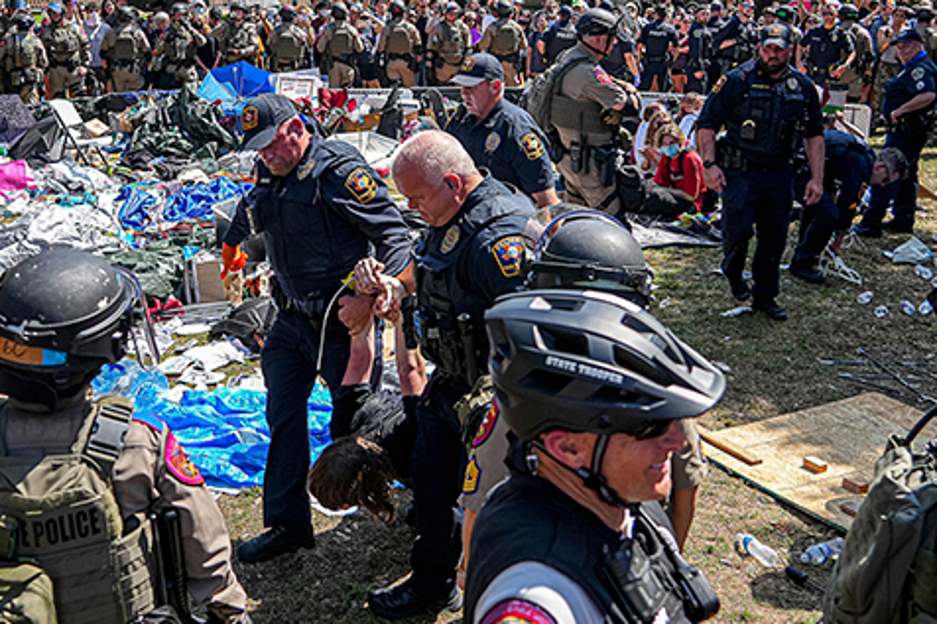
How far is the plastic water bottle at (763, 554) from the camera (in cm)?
482.8
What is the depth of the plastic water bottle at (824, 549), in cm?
477.3
